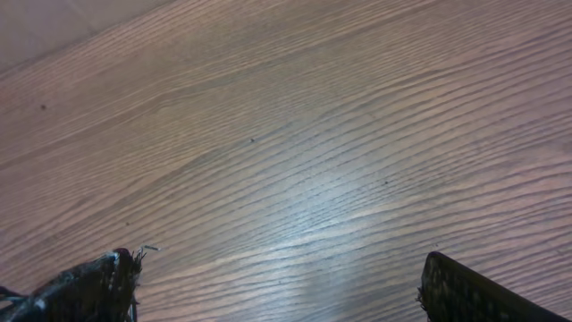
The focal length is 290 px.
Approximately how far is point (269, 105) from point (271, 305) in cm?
21.6

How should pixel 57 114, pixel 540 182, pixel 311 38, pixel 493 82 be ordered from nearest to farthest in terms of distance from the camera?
pixel 540 182
pixel 493 82
pixel 311 38
pixel 57 114

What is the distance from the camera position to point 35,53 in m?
0.442

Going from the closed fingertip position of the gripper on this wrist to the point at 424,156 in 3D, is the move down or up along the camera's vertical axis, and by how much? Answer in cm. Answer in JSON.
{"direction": "up", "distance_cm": 3.8}

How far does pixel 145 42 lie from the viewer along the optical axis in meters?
0.414

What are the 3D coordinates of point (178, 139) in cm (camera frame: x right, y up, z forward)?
(-12.9, 2.5, 35.4)

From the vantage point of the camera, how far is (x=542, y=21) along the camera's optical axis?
313 millimetres

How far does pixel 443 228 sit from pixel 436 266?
0.701 ft

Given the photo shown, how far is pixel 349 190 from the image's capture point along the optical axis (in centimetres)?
29.7

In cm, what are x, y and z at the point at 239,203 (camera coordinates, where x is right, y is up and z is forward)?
(-4.8, -4.8, 31.5)

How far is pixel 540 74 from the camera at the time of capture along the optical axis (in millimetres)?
296

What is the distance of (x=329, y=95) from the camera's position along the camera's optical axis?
13.14 inches

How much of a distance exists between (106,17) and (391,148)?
44.0 cm

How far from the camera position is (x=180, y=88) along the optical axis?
37.7 cm

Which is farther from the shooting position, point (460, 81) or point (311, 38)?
point (311, 38)

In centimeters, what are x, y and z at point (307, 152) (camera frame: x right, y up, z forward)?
(2.6, 0.8, 31.8)

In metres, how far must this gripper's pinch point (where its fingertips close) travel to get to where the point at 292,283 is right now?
0.205

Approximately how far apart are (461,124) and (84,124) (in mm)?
463

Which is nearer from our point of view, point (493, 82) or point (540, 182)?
point (540, 182)

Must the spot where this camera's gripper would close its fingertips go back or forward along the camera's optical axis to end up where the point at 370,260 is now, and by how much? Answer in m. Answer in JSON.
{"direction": "forward", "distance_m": 0.179}

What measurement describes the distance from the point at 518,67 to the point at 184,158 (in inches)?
14.99

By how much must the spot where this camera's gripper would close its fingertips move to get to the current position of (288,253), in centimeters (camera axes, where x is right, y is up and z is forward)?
(0.5, -5.9, 19.5)

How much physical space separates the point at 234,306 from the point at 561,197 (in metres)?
0.320

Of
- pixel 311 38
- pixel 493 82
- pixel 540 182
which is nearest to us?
pixel 540 182

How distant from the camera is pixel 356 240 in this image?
0.282m

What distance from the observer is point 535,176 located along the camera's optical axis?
10.58 inches

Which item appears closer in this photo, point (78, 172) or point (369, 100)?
point (369, 100)
